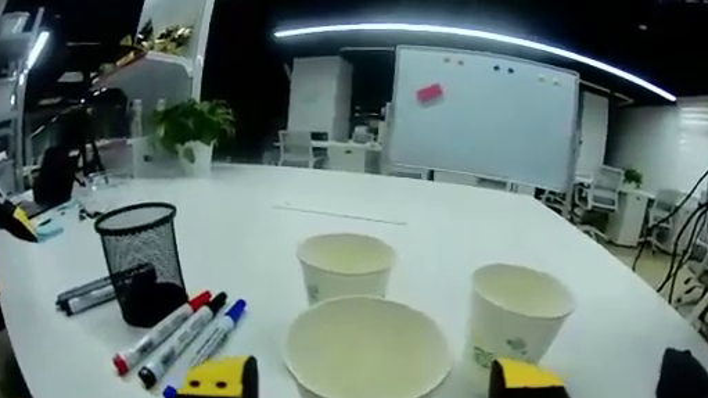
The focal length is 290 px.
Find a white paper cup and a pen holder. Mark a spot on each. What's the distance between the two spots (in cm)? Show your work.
White paper cup: at (344, 264), depth ≈ 23.6 cm
Pen holder: at (137, 235), depth ≈ 17.6 cm
Difference across the image ≈ 16.7 cm
Depth difference = 23.6 − 17.6 = 6.0 cm
Distance = √(difference across the image² + depth difference²) = √(16.7² + 6.0²) = 17.7 cm
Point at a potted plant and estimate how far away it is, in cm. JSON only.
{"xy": [190, 125], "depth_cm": 84.8}
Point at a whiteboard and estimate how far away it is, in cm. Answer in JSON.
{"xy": [480, 114], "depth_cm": 121.3}
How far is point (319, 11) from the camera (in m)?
3.134
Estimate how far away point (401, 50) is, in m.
1.221
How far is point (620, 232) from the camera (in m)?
2.823
